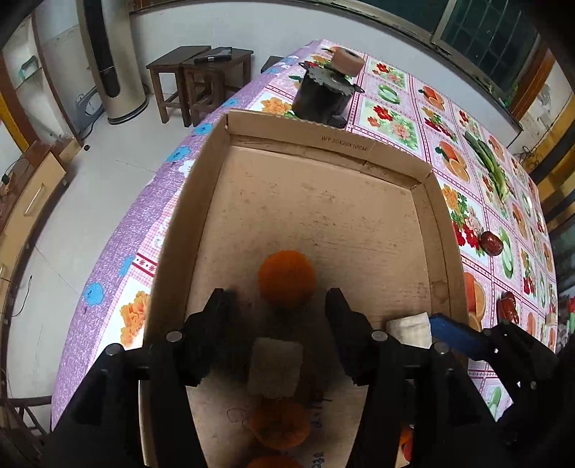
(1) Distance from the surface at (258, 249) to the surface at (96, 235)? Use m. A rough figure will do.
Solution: 1.19 m
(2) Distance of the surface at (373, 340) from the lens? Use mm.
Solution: 72 mm
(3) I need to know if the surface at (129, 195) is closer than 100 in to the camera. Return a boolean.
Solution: True
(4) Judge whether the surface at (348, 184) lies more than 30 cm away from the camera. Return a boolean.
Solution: False
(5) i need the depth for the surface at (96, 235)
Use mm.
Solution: 884 mm
